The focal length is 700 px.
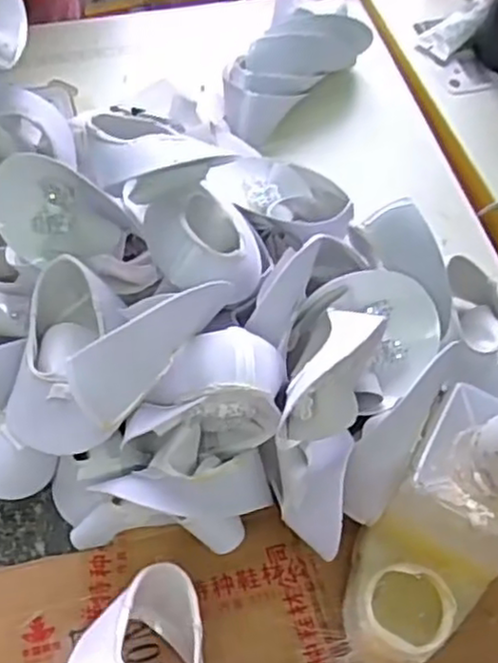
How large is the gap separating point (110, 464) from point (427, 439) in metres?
0.259

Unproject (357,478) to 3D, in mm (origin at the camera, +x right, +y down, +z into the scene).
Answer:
(88, 121, 571)

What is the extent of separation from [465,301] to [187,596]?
1.513ft

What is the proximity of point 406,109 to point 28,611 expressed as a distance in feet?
2.590

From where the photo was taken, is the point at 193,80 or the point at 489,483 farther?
the point at 193,80

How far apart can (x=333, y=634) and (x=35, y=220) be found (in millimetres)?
448

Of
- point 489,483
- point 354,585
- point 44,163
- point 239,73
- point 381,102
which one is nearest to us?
point 489,483

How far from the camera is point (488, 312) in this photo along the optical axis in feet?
2.512

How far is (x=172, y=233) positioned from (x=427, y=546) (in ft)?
1.029

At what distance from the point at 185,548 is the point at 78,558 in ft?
0.301

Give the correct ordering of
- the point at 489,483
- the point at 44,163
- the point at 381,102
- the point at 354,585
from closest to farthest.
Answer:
the point at 489,483 < the point at 354,585 < the point at 44,163 < the point at 381,102

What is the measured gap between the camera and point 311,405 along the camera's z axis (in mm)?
523

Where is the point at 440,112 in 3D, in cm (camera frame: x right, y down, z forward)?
(23.9, -26.9, 98.1)

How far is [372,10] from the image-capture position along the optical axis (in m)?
1.076

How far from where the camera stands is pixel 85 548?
1.856ft

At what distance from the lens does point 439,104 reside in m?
0.989

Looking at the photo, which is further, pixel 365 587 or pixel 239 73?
pixel 239 73

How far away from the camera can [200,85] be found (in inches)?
38.48

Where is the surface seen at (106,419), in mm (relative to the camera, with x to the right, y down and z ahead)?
(-102, 64, 494)

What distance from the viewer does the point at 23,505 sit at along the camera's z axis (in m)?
0.591

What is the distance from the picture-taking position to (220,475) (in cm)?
56.4

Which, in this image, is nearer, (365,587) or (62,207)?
(365,587)

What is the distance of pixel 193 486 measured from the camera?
55.3 centimetres
